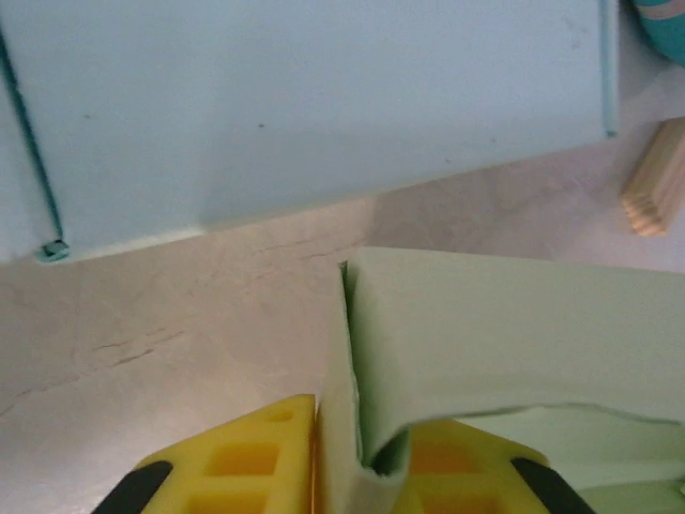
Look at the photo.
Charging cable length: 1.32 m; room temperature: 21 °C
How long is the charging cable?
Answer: The charging cable is 1.32 m long.
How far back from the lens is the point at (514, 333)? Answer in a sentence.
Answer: The point at (514, 333) lies at roughly 5.8 cm from the camera.
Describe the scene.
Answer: Yellow gripper fingers with black parts reach in from the bottom edge, on either side of a folded pale green wall. A large pale blue panel with teal edges fills the top of the view. Beneath them is a light, marbled surface, with a bit of wood at the right.
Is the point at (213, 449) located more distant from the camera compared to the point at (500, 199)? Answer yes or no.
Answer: no
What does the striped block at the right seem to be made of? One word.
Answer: Wood
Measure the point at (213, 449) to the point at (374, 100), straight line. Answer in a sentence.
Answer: The 3D distance between the point at (213, 449) and the point at (374, 100) comes to 6.9 cm.
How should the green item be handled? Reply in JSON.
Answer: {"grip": "gentle", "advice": "Pinch the wall lightly and move slowly so it doesn't crease or tear."}
